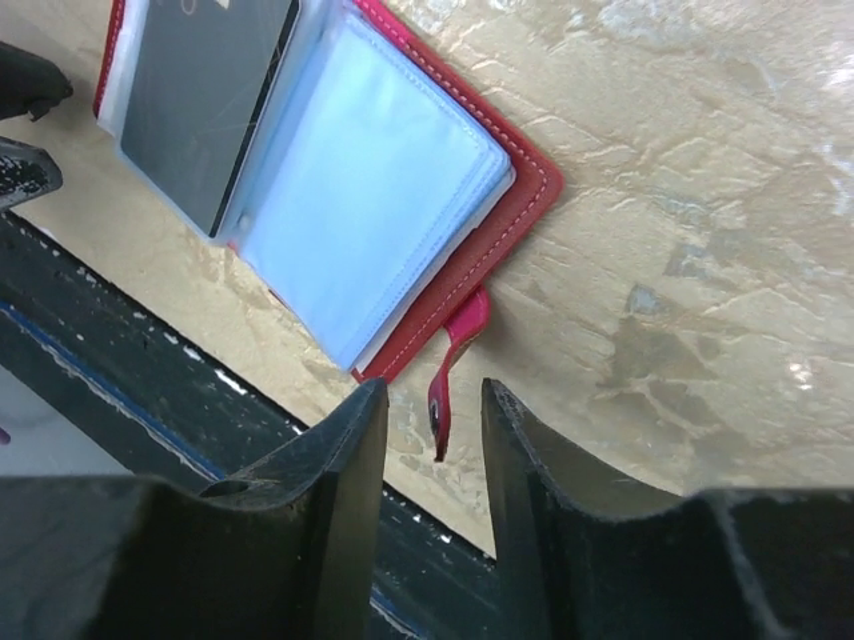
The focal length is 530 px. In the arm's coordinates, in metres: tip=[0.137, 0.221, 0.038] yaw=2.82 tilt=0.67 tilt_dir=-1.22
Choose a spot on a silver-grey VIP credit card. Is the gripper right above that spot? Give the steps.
Silver-grey VIP credit card: pixel (211, 54)
Going straight down, the gripper lands at: (469, 356)
Gap right in the image ≈ -0.080 m
Gap up in the image ≈ 0.091 m
Image right, in the arm's axes = (cos(yaw), sin(yaw)) = (cos(2.82), sin(2.82)) = (-0.949, 0.316)
Image up, in the arm's axes = (-sin(yaw), cos(yaw)) = (-0.316, -0.949)
Move = gap right × image right + gap up × image up = -0.080 × (-0.949, 0.316) + 0.091 × (-0.316, -0.949) = (0.047, -0.112) m
New position = tip + move = (0.137, 0.221) + (0.047, -0.112) = (0.184, 0.109) m
Length of the move = √(0.047² + (-0.112)²) = 0.121 m
Lined up (within 0.02 m)? 0.121 ≥ 0.02, so no
